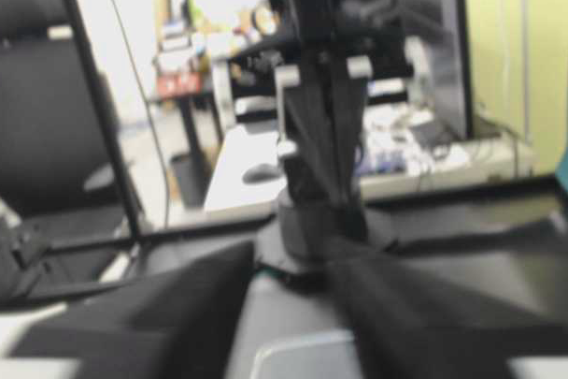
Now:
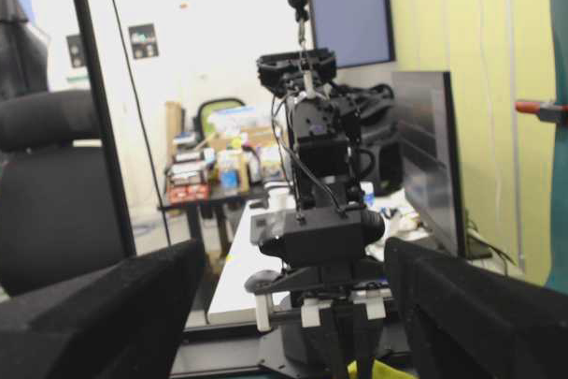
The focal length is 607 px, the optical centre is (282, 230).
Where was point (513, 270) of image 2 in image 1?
[523, 150]
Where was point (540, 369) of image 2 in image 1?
on the gripper
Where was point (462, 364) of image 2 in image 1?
on the gripper
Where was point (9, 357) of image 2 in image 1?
on the gripper
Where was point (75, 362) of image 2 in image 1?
on the gripper
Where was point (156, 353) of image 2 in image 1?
on the gripper
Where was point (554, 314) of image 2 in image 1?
on the gripper
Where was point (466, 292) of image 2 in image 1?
on the gripper
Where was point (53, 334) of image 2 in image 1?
on the gripper
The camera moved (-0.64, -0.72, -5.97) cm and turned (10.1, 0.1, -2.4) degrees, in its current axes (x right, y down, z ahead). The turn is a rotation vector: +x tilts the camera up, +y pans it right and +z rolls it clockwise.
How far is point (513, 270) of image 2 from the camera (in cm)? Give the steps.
In image 1: (523, 150)
Lens distortion: small
With the camera's turn undone = (523, 150) rotated by (-10.1, -0.1, 2.4) degrees = (521, 268)
Shift in x = 521 - 513 = 8 px, too small to triangulate
Depth: about 120.8 cm
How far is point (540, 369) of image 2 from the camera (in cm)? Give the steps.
In image 1: it moves with the camera, so can't triangulate
Depth: about 7.8 cm
